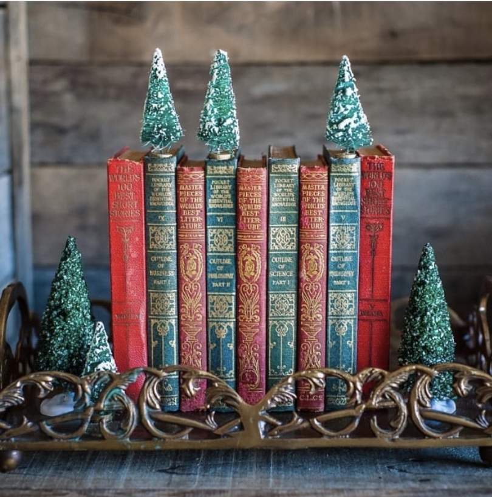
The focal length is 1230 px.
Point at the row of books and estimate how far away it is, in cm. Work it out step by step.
Location: (251, 267)
Edges: (112, 267), (389, 267)
Size in the image = 389 − 112 = 277 px
True size ≈ 16.6 cm
Depth = focal length × true size ÷ size in the image = 1230 × 16.6 ÷ 277 = 73.7 cm
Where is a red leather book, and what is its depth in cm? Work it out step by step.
Location: (192, 273)
Edges: (189, 160), (194, 410)
Size in the image = √((194 − 189)² + (410 − 160)²) = 250 px
True size ≈ 15.0 cm
Depth = focal length × true size ÷ size in the image = 1230 × 15.0 ÷ 250 = 73.8 cm
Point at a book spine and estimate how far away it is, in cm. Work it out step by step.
Location: (343, 274)
Edges: (336, 407), (347, 159)
Size in the image = √((347 − 336)² + (407 − 159)²) = 248 px
True size ≈ 14.8 cm
Depth = focal length × true size ÷ size in the image = 1230 × 14.8 ÷ 248 = 73.4 cm
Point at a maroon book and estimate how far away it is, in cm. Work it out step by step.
Location: (311, 277)
Edges: (310, 409), (313, 160)
Size in the image = √((313 − 310)² + (409 − 160)²) = 249 px
True size ≈ 14.8 cm
Depth = focal length × true size ÷ size in the image = 1230 × 14.8 ÷ 249 = 73.1 cm
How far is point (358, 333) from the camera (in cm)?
75.2
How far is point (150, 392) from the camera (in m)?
0.713
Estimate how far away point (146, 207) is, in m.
0.732
